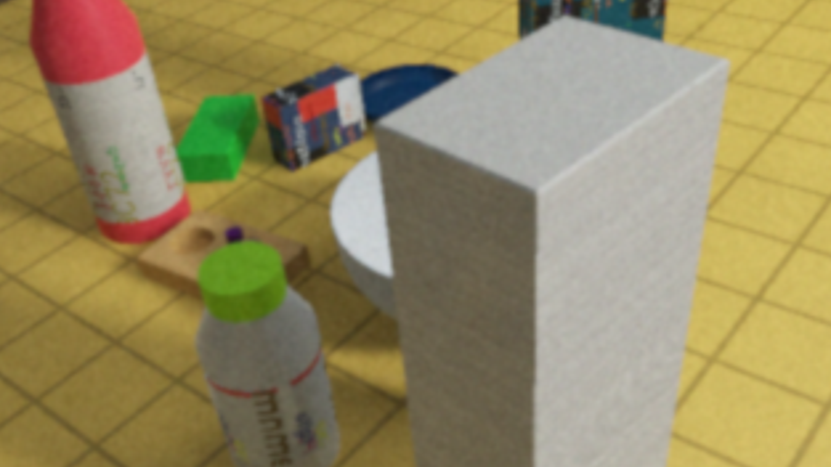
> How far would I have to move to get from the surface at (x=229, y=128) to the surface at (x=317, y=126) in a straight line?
57mm.
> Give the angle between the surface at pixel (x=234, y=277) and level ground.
0 deg.
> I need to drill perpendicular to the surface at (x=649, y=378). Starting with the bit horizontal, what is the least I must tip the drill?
0 deg.
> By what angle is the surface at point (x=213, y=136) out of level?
0 deg.
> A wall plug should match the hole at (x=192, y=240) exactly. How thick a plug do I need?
25mm.
